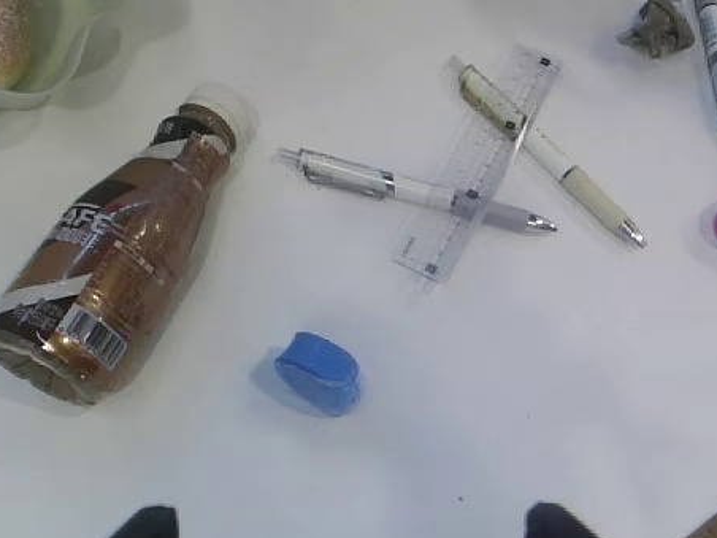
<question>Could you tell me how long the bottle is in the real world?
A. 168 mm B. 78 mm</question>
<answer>A. 168 mm</answer>
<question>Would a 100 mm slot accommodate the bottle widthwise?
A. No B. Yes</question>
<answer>B. Yes</answer>
